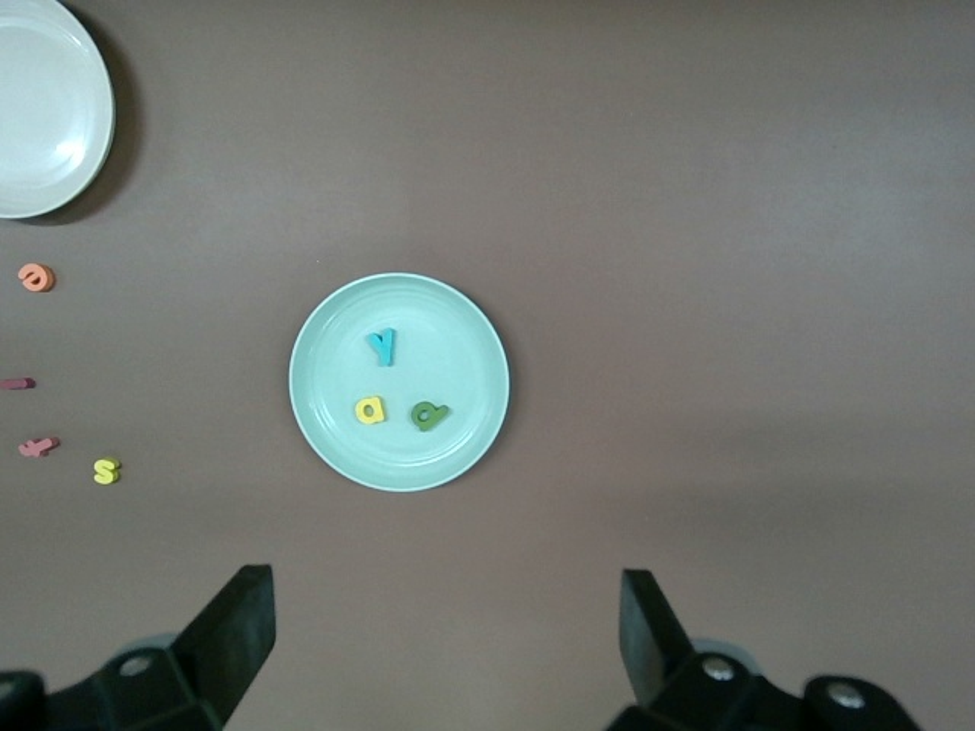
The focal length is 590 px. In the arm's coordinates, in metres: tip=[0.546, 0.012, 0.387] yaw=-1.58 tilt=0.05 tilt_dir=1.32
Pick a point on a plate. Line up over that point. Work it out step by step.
Plate: pixel (448, 361)
Spot straight below the gripper: (493, 390)
Error right in the image ≈ -0.042 m
Error up in the image ≈ 0.025 m
Image right, in the arm's axes = (cos(yaw), sin(yaw)) = (cos(-1.58), sin(-1.58)) = (-0.009, -1.000)
Image up, in the arm's axes = (-sin(yaw), cos(yaw)) = (1.000, -0.009)
Move = error right × image right + error up × image up = -0.042 × (-0.009, -1.000) + 0.025 × (1.000, -0.009) = (0.025, 0.042) m
Target = tip + move = (0.546, 0.012) + (0.025, 0.042) = (0.571, 0.054) m
Length of the move = √(0.025² + 0.042²) = 0.049 m
Lined up to begin with (within 0.02 m)? 0.049 ≥ 0.02, so no
